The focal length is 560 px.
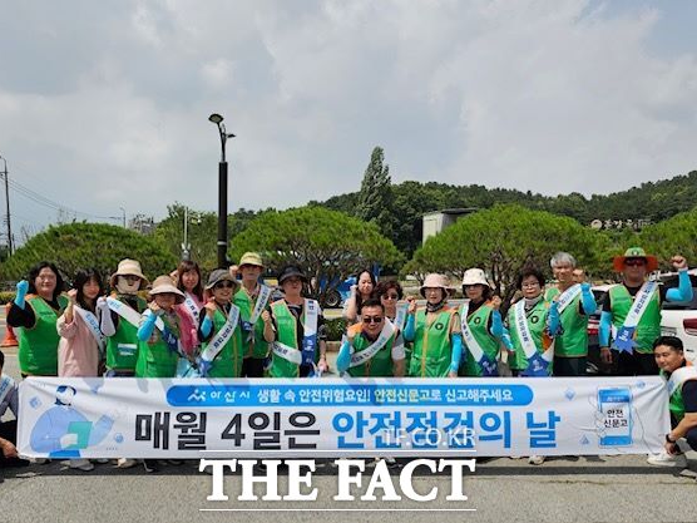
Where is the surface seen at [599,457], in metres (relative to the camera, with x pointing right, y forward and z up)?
(2.10, 4.75, -1.63)

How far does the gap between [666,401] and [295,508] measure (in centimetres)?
302

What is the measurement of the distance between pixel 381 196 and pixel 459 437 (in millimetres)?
58556

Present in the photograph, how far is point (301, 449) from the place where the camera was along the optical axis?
4.34 meters

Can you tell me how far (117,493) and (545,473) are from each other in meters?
3.18

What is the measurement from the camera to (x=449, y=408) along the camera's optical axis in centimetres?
437

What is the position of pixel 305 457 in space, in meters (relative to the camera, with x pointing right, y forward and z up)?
(-0.33, 4.34, -1.50)

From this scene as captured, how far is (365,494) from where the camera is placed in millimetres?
3976

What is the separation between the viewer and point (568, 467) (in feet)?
14.8

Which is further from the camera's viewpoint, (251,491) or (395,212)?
(395,212)

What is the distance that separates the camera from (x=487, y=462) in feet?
15.2

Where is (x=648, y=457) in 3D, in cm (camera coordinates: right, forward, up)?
(243, 463, -158)

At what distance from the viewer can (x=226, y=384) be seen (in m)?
4.36

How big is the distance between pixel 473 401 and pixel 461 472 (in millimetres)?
543

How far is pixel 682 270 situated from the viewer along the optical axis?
4.96 metres

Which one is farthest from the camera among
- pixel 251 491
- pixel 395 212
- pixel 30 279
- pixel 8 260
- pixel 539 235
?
pixel 395 212

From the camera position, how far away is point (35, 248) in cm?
1453

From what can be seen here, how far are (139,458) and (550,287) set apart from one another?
3.85m

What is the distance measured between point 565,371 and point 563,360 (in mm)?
99

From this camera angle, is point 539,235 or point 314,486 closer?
point 314,486

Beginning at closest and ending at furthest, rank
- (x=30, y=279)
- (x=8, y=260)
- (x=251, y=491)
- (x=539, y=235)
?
1. (x=251, y=491)
2. (x=30, y=279)
3. (x=539, y=235)
4. (x=8, y=260)

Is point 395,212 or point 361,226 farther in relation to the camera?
point 395,212

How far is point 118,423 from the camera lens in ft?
14.2
